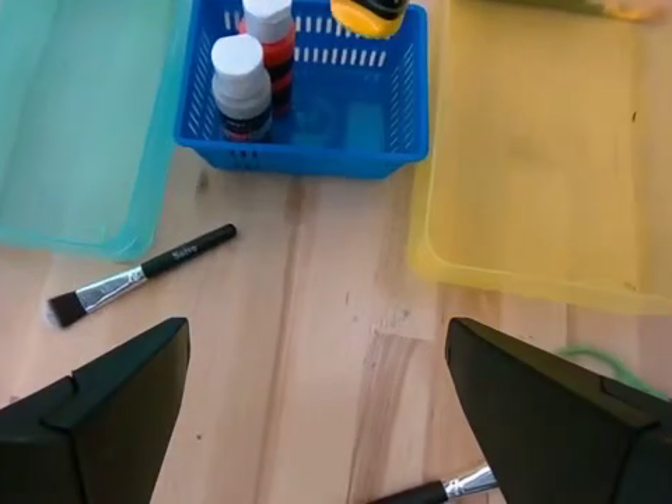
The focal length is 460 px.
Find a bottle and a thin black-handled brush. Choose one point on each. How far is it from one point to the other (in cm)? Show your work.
Bottle: pixel (242, 95), depth ≈ 24.7 cm
Thin black-handled brush: pixel (69, 307), depth ≈ 29.6 cm
Offset across the image ≈ 16.9 cm
Depth offset = 29.6 - 24.7 = 4.9 cm
Total distance = sqrt(offset across the image^2 + depth offset^2) = sqrt(16.9^2 + 4.9^2) = 17.6 cm
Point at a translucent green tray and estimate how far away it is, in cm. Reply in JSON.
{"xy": [0, 144], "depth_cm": 33.3}
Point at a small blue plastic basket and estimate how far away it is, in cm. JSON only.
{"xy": [352, 133], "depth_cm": 33.2}
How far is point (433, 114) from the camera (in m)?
0.34
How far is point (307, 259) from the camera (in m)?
0.31
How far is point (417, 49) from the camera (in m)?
0.29
